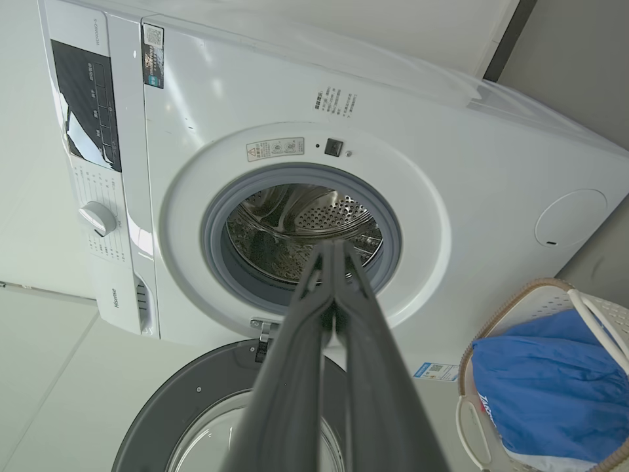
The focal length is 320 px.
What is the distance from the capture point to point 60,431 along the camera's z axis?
1.014m

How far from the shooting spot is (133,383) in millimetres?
1179

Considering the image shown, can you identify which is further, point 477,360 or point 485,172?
point 477,360

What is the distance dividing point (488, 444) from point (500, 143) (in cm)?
47.5

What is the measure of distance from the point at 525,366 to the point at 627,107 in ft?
1.559

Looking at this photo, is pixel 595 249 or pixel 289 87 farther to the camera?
pixel 595 249

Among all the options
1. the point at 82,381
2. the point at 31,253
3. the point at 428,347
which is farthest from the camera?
the point at 31,253

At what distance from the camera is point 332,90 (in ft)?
1.247

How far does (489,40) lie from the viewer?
0.848 metres

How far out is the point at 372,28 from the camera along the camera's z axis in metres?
0.848

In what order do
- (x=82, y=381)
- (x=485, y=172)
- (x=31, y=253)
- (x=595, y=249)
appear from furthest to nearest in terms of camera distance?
1. (x=31, y=253)
2. (x=82, y=381)
3. (x=595, y=249)
4. (x=485, y=172)

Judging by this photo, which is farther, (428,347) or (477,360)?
(428,347)

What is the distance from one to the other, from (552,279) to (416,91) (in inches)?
12.53

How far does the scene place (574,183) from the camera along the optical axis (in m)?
0.451

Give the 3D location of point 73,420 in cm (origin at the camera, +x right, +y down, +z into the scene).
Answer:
(-76.9, 58.9, 104.6)

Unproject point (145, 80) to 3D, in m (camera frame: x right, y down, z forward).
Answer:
(-0.197, -0.182, 0.382)

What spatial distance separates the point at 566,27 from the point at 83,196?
102.2cm

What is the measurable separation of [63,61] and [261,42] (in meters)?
0.238

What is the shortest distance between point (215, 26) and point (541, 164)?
18.25 inches

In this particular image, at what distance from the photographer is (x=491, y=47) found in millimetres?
859

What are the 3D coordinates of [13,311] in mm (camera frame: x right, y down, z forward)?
(-1207, 304, 1316)

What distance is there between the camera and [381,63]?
505 millimetres

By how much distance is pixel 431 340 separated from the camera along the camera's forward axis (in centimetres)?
68.3
